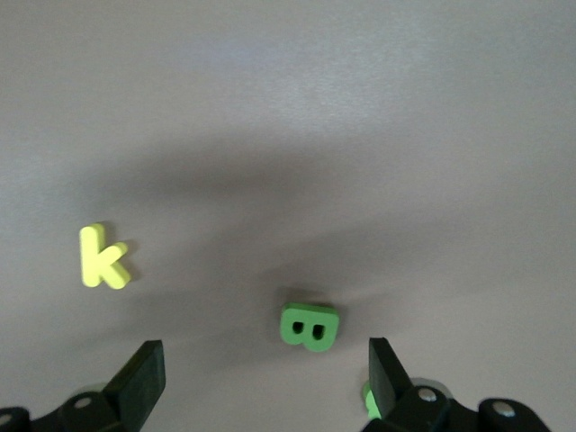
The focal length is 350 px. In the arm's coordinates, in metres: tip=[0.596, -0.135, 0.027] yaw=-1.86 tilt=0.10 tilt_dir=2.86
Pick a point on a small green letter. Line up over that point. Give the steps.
Small green letter: at (307, 324)
Where the gripper would land: (269, 310)
Gap right in the image ≈ 0.021 m
Gap up in the image ≈ -0.005 m
Image right, in the arm's axes = (cos(yaw), sin(yaw)) = (cos(-1.86), sin(-1.86)) = (-0.285, -0.958)
Image up, in the arm's axes = (-sin(yaw), cos(yaw)) = (0.958, -0.285)
Move = gap right × image right + gap up × image up = 0.021 × (-0.285, -0.958) + (-0.005) × (0.958, -0.285) = (-0.011, -0.019) m
New position = tip + move = (0.596, -0.135) + (-0.011, -0.019) = (0.585, -0.154) m
Length of the move = √((-0.011)² + (-0.019)²) = 0.022 m
Lined up before the move (within 0.02 m)? 0.022 ≥ 0.02, so no
